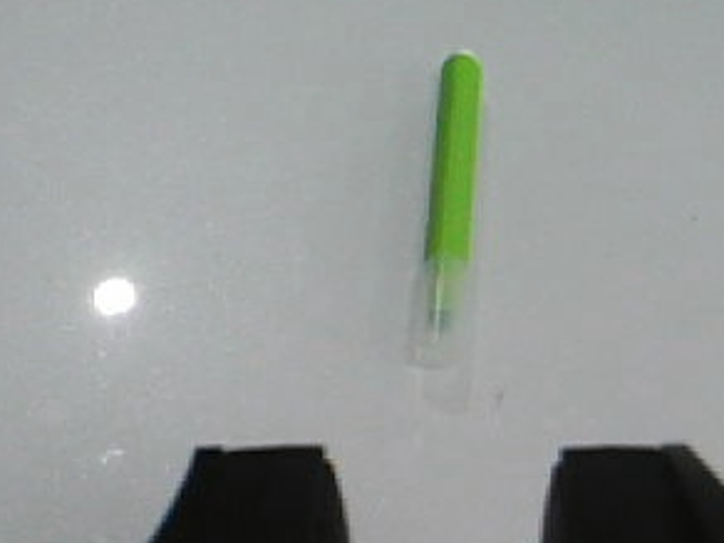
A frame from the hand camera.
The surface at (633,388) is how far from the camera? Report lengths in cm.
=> Approximately 40.0 cm.
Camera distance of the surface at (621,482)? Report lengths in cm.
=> Approximately 10.8 cm.
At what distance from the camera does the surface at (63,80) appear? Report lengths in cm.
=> Approximately 46.7 cm.
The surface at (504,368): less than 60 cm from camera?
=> Yes.
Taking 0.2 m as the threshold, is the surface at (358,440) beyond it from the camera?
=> Yes.
